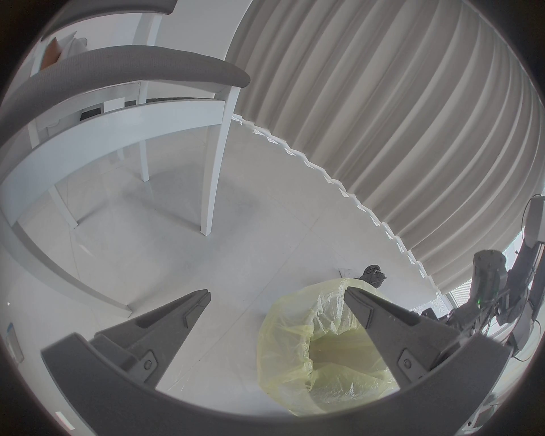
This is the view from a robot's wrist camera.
What is the distance between the camera and point x=283, y=268?
Answer:
50 cm
What is the distance between the camera and point x=155, y=140?
Answer:
67 cm
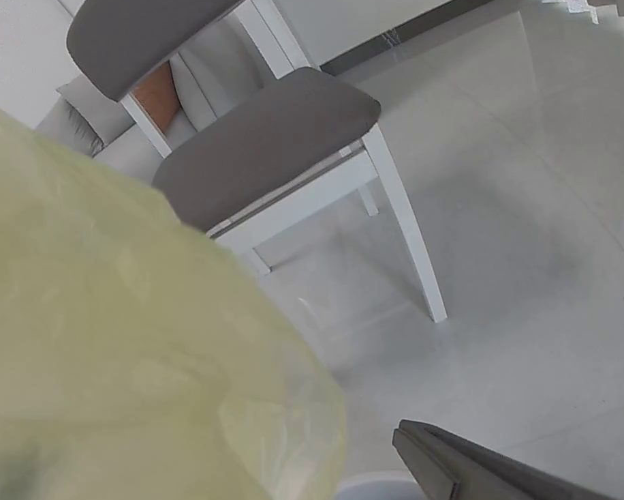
What is the distance between the camera and point x=428, y=369?
Answer:
62 cm
What is the distance between the camera and point x=388, y=70?
Answer:
154 cm
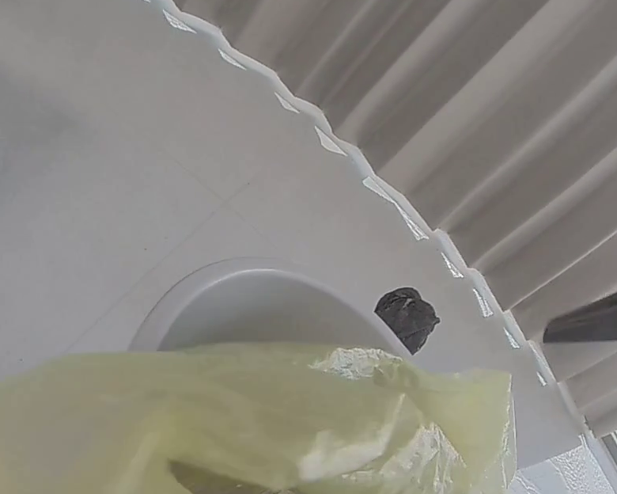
What is the distance between the camera and point x=480, y=260?
Answer:
134 cm
What is the distance between the camera and point x=251, y=50?
Answer:
126 cm
